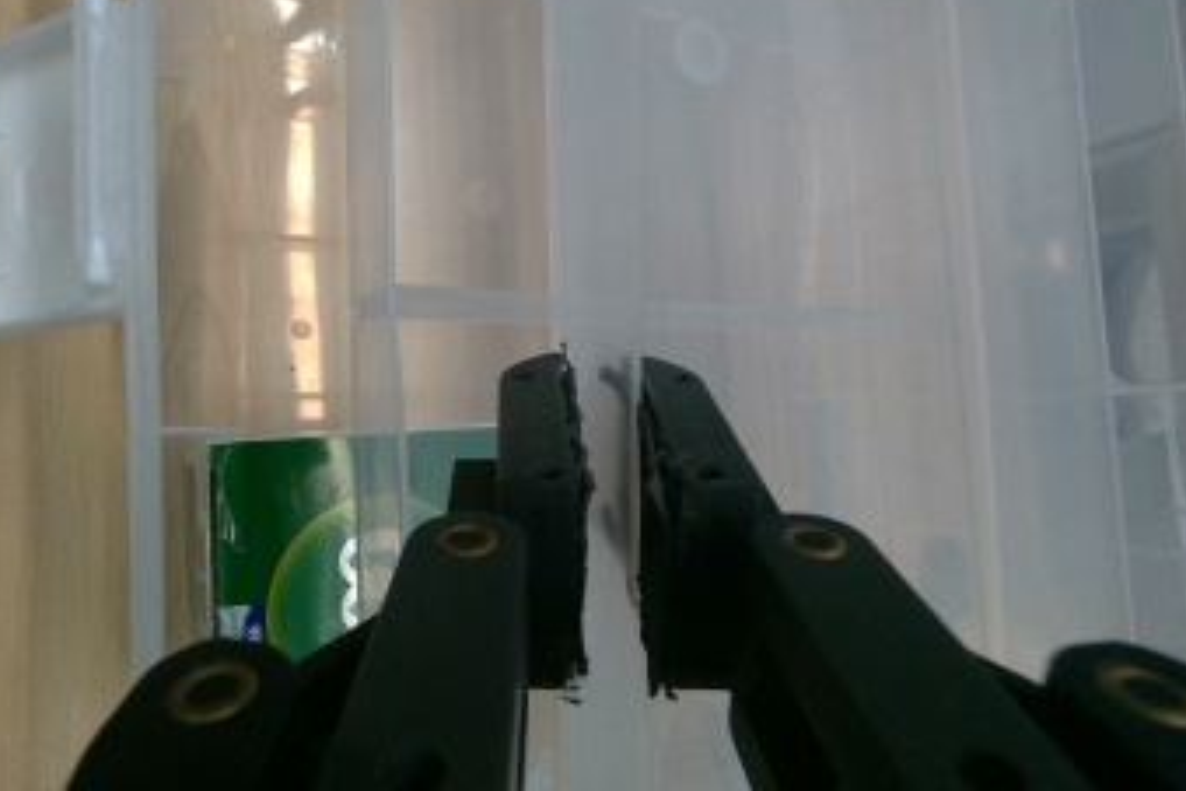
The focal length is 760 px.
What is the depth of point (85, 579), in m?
0.22
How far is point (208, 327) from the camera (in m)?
0.24
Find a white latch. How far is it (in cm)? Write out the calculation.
Location: (40, 152)
Edges: (43, 22), (43, 323)
Size in pixels = 323 − 22 = 301 px
Physical size ≈ 6.8 cm
Distance = focal length × physical size ÷ size in pixels = 760 × 6.8 ÷ 301 = 17.2 cm
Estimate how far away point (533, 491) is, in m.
0.08
